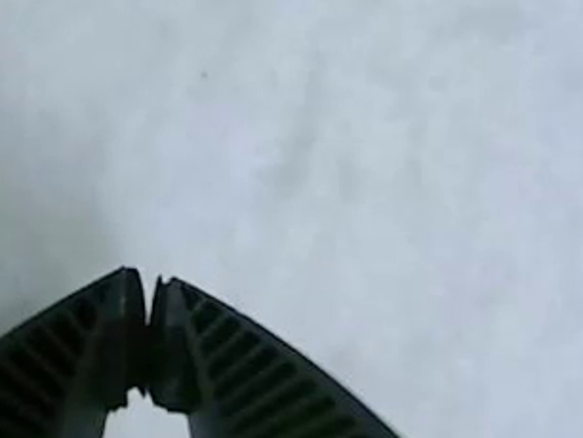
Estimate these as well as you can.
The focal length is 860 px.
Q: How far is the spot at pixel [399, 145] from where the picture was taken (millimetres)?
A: 154 millimetres
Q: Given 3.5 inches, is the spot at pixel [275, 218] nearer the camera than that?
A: no
